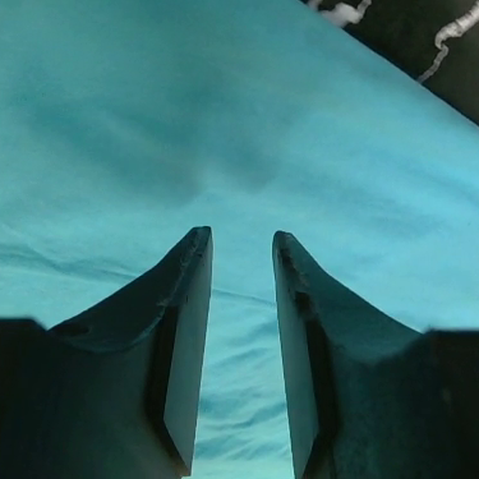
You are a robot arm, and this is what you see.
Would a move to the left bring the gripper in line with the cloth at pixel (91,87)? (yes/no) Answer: yes
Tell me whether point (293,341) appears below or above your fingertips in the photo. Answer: below
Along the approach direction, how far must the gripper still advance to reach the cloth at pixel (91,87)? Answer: 1.9 centimeters
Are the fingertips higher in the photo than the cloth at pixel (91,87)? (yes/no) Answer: no
